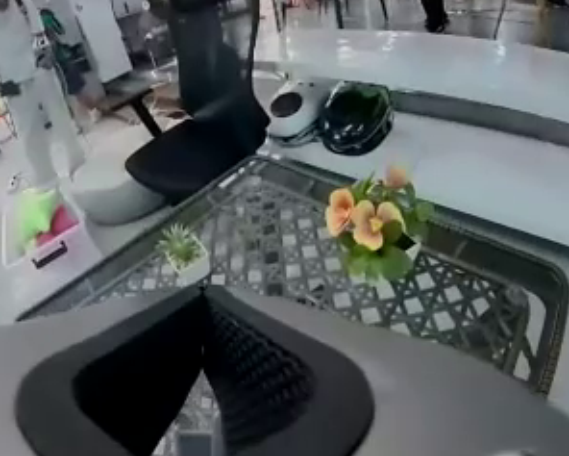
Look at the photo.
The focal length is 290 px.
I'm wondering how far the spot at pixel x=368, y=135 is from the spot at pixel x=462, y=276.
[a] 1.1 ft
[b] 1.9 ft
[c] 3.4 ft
c
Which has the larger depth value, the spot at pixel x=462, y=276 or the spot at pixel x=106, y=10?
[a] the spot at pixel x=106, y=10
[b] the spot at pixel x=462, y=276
a
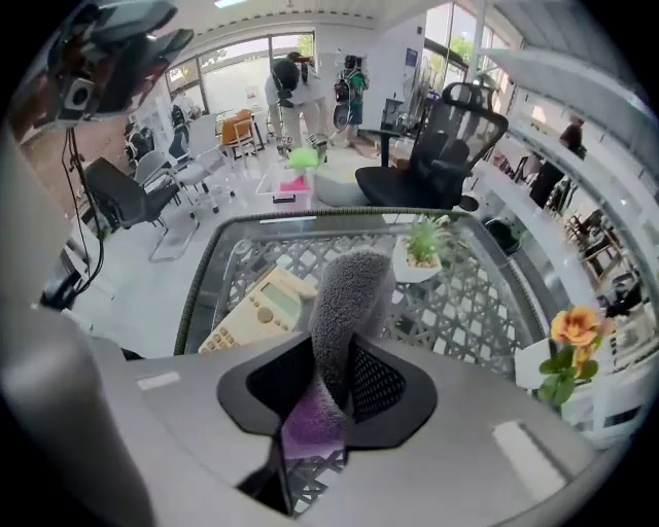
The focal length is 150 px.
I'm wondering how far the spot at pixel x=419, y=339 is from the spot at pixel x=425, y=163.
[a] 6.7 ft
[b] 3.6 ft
b
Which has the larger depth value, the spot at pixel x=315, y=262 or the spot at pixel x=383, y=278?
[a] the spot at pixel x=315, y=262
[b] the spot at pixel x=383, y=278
a
